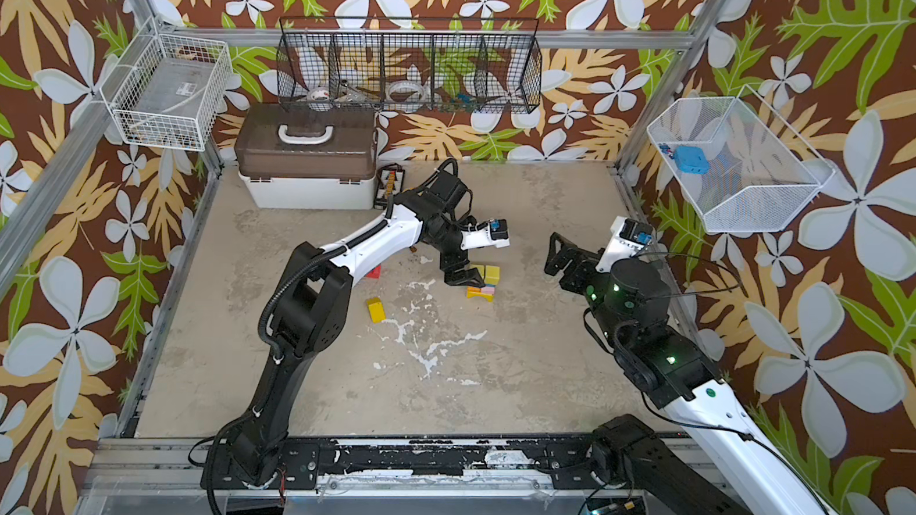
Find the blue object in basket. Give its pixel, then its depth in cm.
(692, 159), 87.2 cm
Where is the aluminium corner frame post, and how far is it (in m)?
(697, 34), 0.935 m
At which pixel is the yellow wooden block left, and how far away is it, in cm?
(376, 307), 93.2 cm
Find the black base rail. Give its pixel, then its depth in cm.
(566, 461), 75.5 cm
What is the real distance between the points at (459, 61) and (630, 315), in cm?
66.0
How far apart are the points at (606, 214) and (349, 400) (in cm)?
79.8
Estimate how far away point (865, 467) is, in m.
0.61
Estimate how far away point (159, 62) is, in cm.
92.7
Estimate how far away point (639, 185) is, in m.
1.21
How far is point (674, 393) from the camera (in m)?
0.49
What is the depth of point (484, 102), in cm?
109.5
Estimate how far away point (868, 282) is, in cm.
59.8
